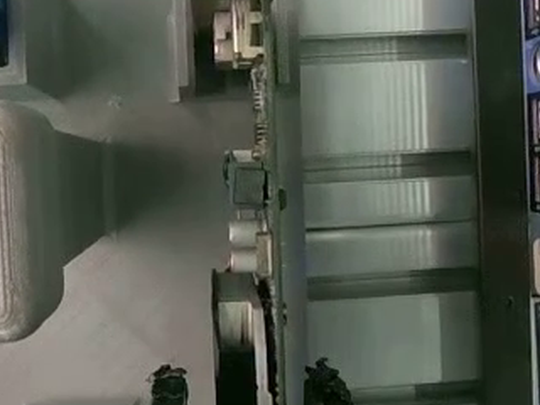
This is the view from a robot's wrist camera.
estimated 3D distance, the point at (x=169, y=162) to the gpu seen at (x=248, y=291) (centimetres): 7.9
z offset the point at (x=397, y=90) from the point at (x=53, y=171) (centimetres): 14.3
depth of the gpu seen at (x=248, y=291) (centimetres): 14.9
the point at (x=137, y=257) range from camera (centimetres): 21.5
